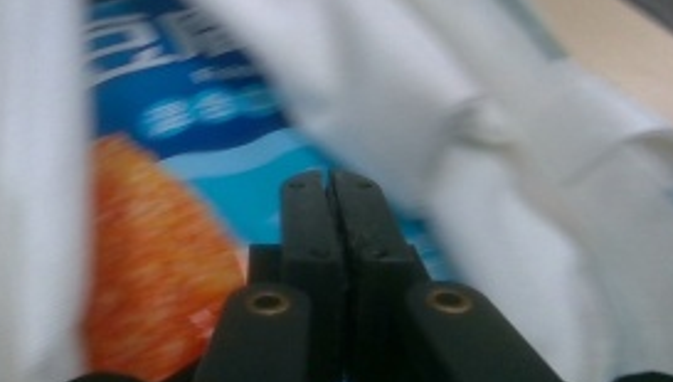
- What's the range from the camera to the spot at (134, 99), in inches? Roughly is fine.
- Approximately 7 inches
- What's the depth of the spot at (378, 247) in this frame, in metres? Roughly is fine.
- Approximately 0.08 metres
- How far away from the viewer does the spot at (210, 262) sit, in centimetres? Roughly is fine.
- Approximately 13 centimetres
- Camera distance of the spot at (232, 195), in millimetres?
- Approximately 142 millimetres
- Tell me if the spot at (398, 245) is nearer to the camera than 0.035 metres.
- No
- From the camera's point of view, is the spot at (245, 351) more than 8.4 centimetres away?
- No
